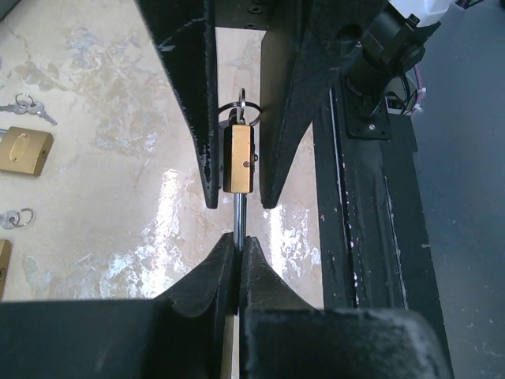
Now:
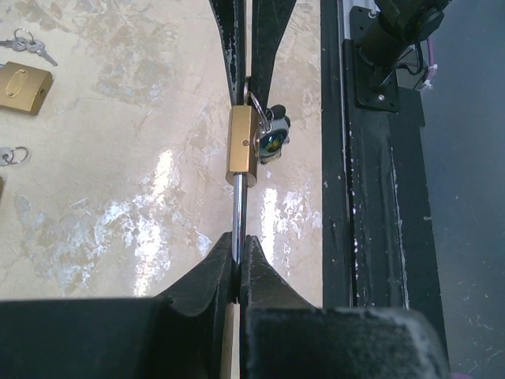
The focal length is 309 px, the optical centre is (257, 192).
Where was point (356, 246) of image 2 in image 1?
[356, 280]
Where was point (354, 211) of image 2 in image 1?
[352, 244]
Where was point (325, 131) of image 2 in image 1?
[319, 165]
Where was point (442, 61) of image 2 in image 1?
[430, 83]
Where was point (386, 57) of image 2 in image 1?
[373, 87]
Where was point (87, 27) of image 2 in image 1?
[84, 83]
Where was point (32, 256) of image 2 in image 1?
hidden
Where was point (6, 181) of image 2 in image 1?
[14, 244]
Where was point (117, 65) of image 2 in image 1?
[113, 118]
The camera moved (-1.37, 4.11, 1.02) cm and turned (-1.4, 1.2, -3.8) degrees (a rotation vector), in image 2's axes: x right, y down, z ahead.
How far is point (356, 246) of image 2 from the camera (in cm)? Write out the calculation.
In image 1: (356, 280)
Lens distortion: small
Corrected for the turn = (356, 280) rotated by (1.4, -1.2, 3.8) degrees = (343, 277)
Shift in y = 277 - 246 = 31 px
Pixels from centre = 277 - 192 = 85 px
Depth = (focal length * move down - pixels from centre * move ahead) / shift = (309 * 4.11 - 85 * 1.02) / 31 = (1269.99 - 86.7) / 31 = 1183.29 / 31 = 38.2 cm
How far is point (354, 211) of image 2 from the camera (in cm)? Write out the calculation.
In image 1: (352, 244)
Lens distortion: small
Corrected for the turn = (352, 244) rotated by (1.4, -1.2, 3.8) degrees = (341, 242)
Shift in y = 242 - 211 = 31 px
Pixels from centre = 242 - 192 = 50 px
Depth = (focal length * move down - pixels from centre * move ahead) / shift = (309 * 4.11 - 50 * 1.02) / 31 = (1269.99 - 51) / 31 = 1218.99 / 31 = 39.3 cm
